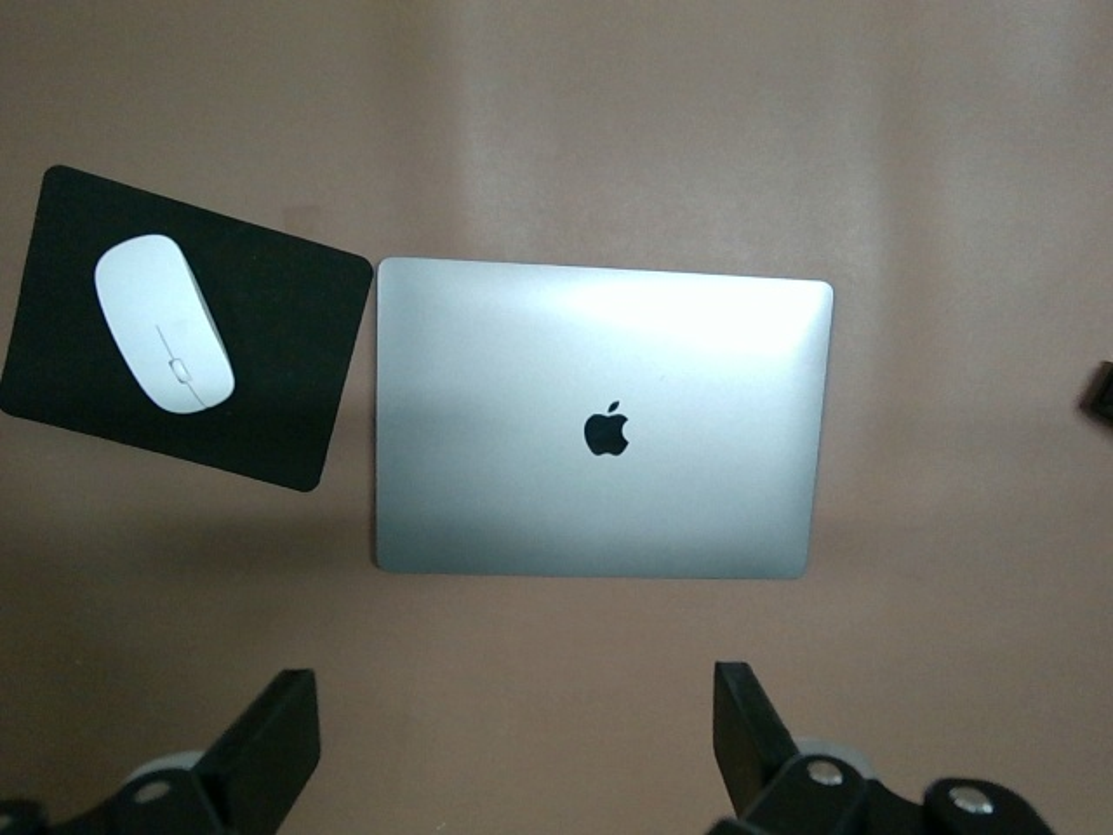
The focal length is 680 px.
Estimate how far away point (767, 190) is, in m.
0.448
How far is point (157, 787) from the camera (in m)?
0.104
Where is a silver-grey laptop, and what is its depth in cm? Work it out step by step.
Location: (585, 421)
Edge pixels: (375, 413), (820, 428)
Size in the image = sqrt((820 - 375)^2 + (428 - 413)^2) = 445 px
True size ≈ 30.4 cm
Depth = focal length * true size / size in the image = 680 * 30.4 / 445 = 46.5 cm
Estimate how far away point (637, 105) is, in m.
0.434
